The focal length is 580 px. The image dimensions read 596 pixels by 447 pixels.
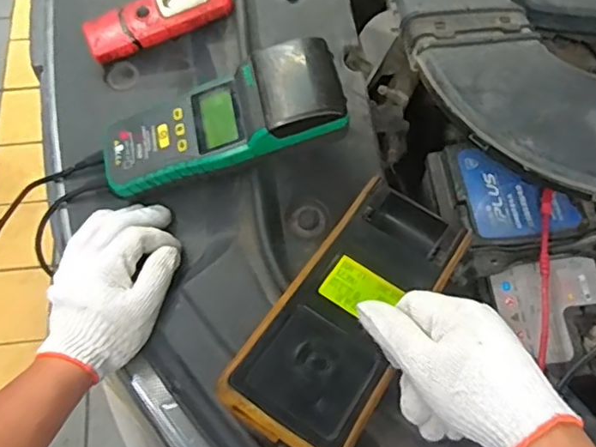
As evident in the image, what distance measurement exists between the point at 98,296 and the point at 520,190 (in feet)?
1.470

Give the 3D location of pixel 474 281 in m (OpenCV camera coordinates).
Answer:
(0.182, 0.060, 0.592)

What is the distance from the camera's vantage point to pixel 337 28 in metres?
0.653

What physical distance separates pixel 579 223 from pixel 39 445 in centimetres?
54.8

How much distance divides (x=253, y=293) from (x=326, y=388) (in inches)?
5.25

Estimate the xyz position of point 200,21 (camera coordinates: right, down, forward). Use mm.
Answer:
(-107, -221, 631)

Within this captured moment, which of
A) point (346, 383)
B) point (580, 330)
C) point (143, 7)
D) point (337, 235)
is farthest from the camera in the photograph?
point (143, 7)

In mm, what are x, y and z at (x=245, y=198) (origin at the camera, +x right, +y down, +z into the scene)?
(-49, -23, 545)

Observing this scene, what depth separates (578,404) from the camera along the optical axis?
440 mm

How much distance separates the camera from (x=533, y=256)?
0.586 meters

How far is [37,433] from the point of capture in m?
0.408

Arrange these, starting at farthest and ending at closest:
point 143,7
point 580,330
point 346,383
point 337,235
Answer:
1. point 143,7
2. point 580,330
3. point 337,235
4. point 346,383

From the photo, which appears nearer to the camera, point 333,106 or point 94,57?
point 333,106

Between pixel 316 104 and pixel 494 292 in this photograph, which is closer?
pixel 316 104

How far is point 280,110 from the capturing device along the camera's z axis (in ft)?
1.642

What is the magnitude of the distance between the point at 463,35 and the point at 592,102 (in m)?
0.146

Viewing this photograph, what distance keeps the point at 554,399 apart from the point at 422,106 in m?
0.672

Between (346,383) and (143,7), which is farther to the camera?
(143,7)

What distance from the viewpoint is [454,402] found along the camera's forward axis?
352 millimetres

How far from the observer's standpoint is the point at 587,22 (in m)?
0.699

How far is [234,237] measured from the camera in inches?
21.12

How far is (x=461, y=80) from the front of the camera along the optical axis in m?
0.570

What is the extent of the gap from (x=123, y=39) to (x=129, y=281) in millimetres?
289
